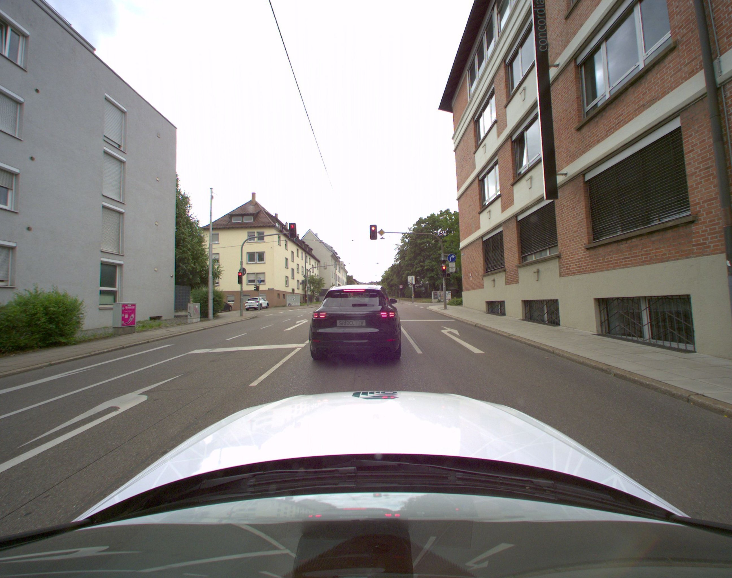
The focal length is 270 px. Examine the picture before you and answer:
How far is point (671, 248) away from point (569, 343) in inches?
112

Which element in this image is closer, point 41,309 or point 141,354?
point 141,354

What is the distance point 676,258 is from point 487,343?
14.1ft

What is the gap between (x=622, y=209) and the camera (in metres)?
7.22

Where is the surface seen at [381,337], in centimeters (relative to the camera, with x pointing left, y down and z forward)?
(-21, 97, 543)

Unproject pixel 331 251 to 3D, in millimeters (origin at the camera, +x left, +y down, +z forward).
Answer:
(9993, -8978, 69024)

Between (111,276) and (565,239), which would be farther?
(111,276)

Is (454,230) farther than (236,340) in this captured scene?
Yes

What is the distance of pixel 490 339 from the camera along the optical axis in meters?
8.30

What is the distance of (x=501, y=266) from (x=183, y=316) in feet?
66.9

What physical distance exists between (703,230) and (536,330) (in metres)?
4.44

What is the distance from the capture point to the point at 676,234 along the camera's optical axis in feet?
19.0

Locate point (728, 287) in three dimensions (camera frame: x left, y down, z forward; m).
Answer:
(-6.33, 0.00, 4.86)

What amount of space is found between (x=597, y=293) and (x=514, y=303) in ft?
15.4

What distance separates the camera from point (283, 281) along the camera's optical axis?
41379 millimetres

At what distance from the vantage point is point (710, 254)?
520 cm

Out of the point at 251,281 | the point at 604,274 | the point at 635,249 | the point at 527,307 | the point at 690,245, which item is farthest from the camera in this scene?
the point at 251,281

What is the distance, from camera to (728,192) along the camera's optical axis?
16.2 ft

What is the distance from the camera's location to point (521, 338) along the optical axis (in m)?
7.87

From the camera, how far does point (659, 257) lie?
617 centimetres

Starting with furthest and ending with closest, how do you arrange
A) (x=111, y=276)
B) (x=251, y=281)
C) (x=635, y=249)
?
(x=251, y=281), (x=111, y=276), (x=635, y=249)

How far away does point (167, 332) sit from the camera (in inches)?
474

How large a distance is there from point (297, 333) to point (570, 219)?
10023mm
